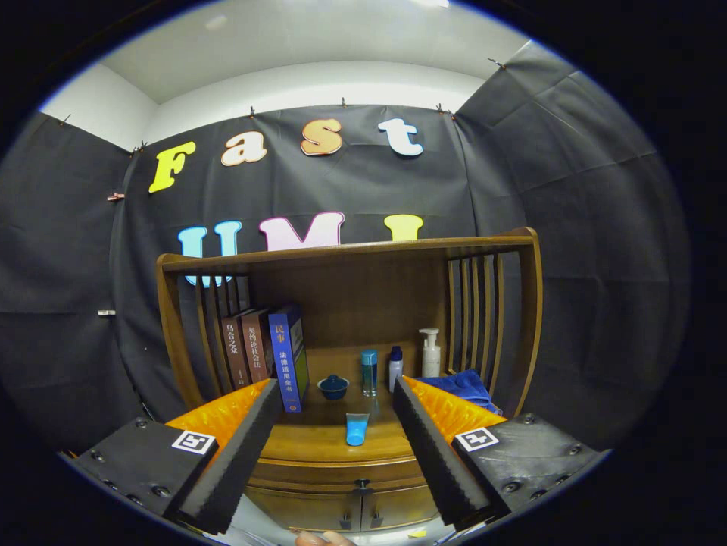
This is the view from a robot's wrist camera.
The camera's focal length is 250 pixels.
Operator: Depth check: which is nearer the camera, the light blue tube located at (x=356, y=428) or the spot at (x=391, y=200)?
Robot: The light blue tube located at (x=356, y=428)
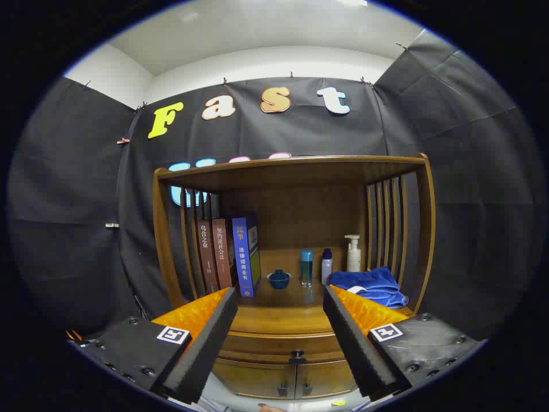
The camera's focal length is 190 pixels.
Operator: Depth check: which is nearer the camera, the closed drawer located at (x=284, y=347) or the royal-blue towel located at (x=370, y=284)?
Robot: The closed drawer
